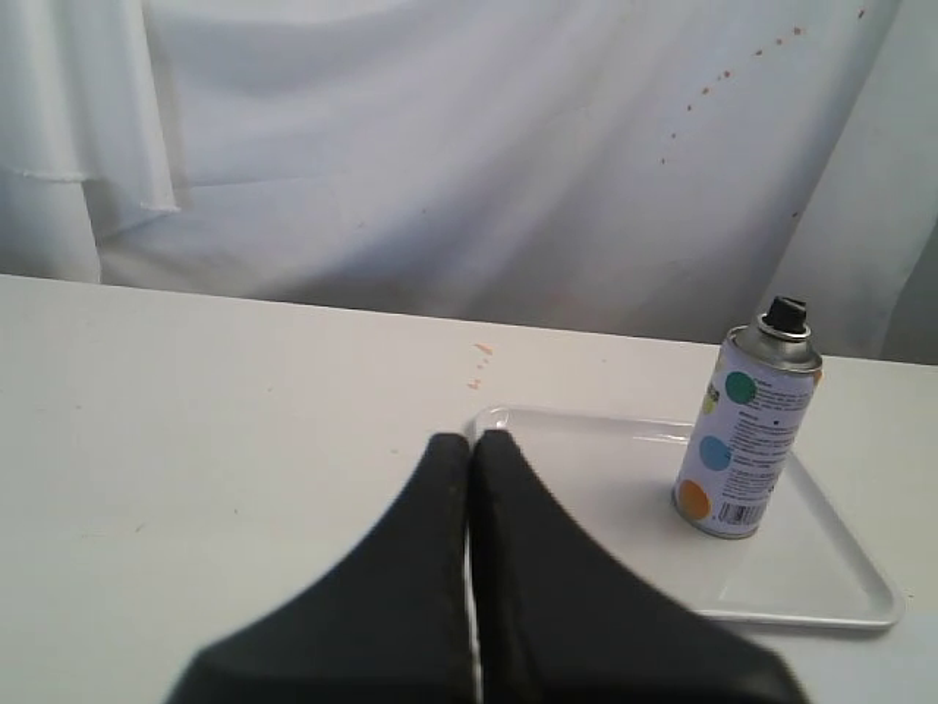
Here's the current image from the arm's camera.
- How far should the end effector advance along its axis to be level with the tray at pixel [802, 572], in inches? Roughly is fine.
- The tray at pixel [802, 572] is 12 inches ahead.
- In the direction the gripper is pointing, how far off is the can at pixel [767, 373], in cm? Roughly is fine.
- It's 32 centimetres.
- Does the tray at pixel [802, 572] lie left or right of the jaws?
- Right, that's it.
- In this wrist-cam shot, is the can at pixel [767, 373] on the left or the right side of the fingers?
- Looks like right.
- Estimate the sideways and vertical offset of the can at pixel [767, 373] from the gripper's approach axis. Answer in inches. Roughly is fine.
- Shift 7 inches to the right and 5 inches down.
